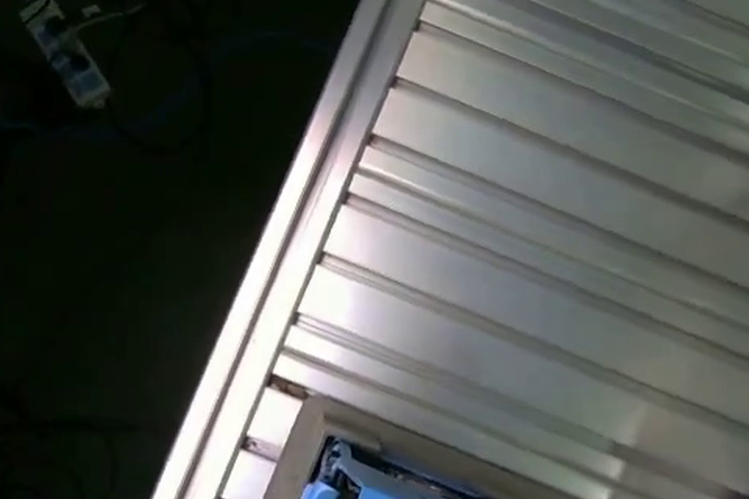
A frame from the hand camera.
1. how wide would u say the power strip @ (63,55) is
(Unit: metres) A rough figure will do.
0.08 metres, roughly.
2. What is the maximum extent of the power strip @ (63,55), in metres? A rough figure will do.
Approximately 0.23 metres.
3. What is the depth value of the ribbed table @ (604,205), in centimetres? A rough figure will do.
Around 38 centimetres.
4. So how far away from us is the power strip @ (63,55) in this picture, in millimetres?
Around 1164 millimetres.
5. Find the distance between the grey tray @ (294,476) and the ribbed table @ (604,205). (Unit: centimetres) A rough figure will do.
About 25 centimetres, straight-line.
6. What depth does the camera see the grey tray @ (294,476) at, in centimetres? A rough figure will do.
Depth: 36 centimetres.
